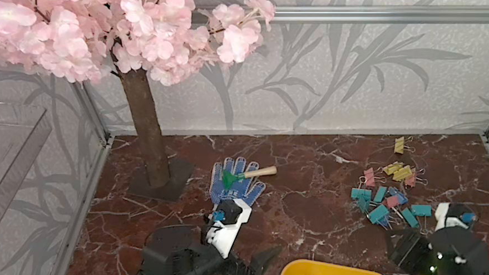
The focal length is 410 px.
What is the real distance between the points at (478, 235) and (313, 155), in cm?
47.6
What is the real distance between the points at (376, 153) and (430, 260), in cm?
57.3
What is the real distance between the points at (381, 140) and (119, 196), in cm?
75.8
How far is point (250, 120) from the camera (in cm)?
124.4
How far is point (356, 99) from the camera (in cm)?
119.0
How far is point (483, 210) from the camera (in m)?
1.061
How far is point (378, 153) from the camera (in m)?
1.188
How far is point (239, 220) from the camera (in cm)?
64.3
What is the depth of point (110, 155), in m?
1.189
